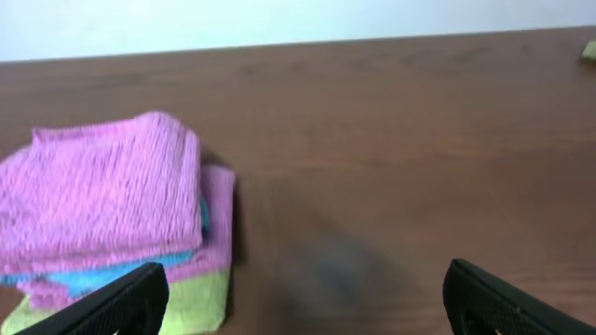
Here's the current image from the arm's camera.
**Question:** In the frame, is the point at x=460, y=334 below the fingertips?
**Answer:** Yes

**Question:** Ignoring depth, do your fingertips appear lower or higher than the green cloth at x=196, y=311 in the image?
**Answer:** Higher

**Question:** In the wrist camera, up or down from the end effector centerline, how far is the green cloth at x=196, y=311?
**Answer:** 12 cm down

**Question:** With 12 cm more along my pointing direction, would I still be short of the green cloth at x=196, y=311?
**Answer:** No

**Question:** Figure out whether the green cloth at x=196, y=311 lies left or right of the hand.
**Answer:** Left

